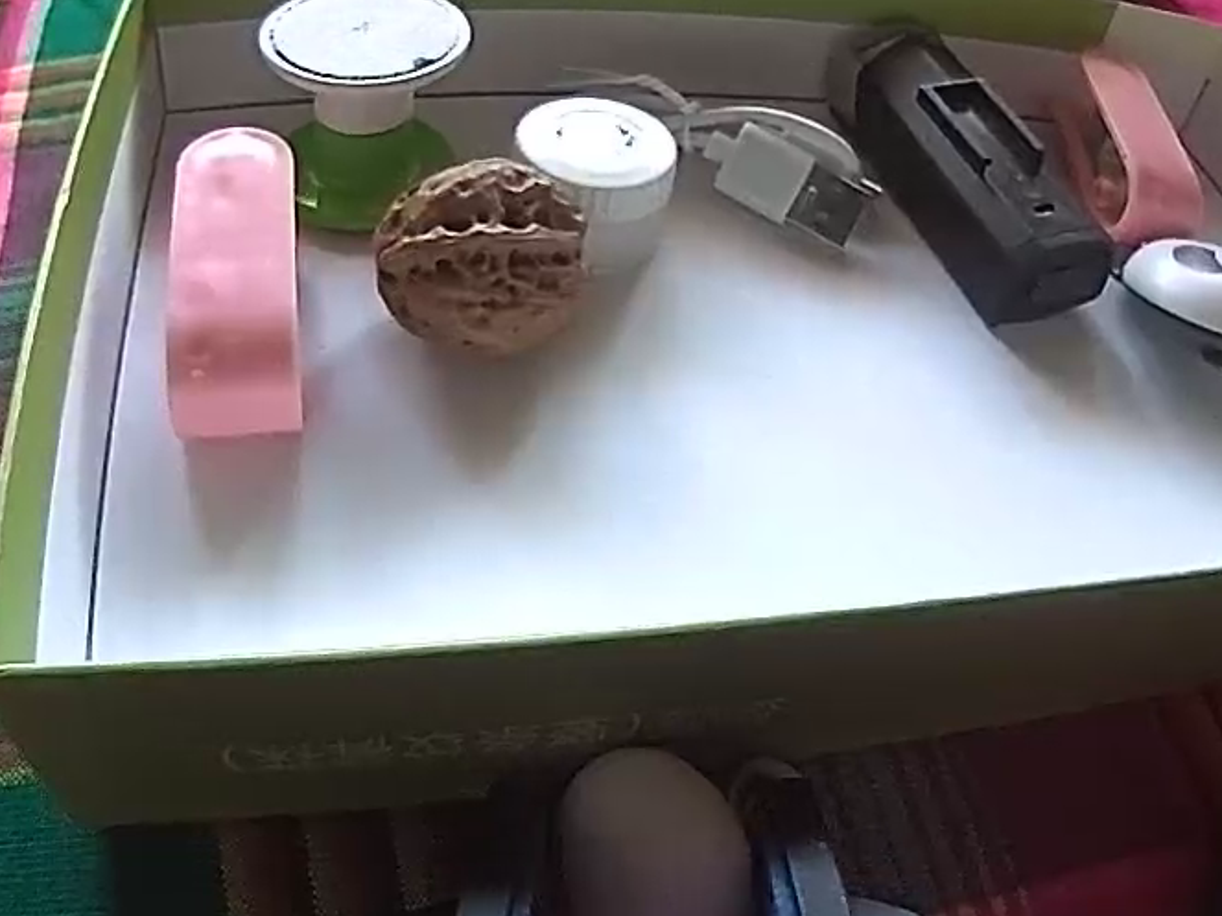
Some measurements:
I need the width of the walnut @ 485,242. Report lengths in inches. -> 1.2 inches.
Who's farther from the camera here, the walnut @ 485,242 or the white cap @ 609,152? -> The white cap.
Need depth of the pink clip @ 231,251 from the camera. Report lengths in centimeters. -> 14.2 centimeters.
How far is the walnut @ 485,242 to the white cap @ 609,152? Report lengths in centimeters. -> 3.7 centimeters.
